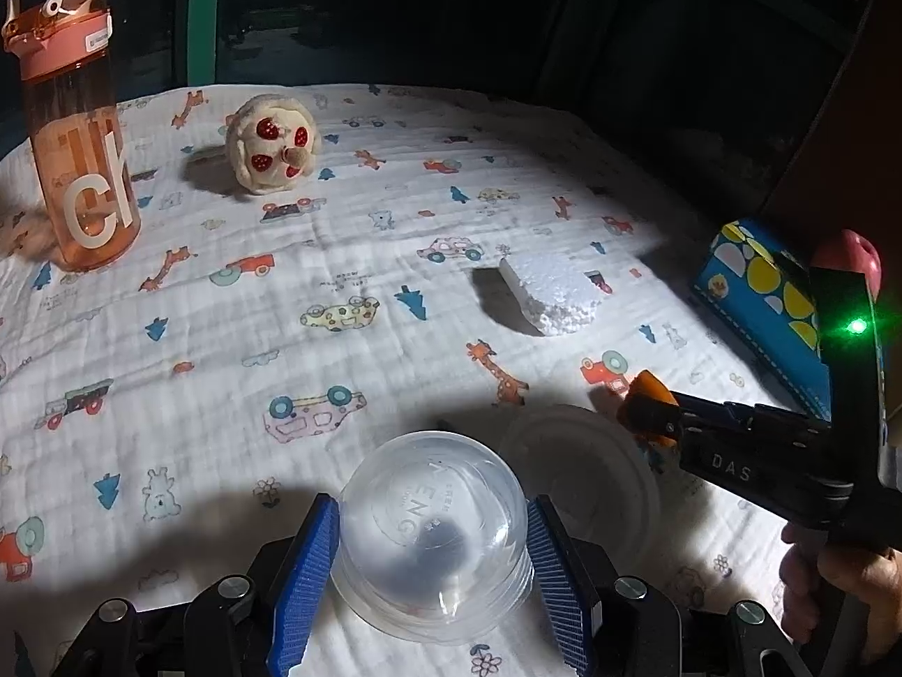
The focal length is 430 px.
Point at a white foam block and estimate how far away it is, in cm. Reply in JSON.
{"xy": [559, 301], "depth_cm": 26.9}
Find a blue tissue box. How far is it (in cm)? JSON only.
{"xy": [749, 282], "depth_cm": 30.8}
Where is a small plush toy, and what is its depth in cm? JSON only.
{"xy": [273, 134], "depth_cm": 27.7}
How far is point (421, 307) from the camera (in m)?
0.28
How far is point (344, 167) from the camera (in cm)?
37.0
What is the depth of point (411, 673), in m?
0.15
